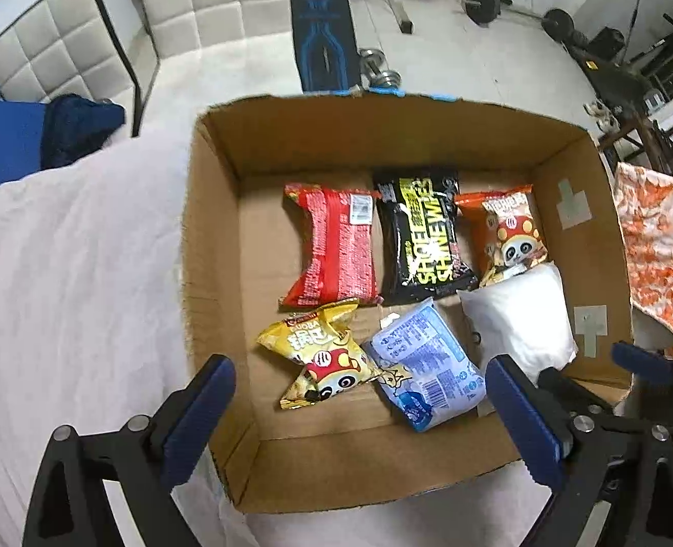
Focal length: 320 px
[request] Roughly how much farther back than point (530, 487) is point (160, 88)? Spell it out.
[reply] thirty-six centimetres
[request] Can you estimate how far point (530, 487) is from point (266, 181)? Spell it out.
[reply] forty-three centimetres
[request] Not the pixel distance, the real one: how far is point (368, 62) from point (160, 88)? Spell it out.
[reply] eighty-two centimetres
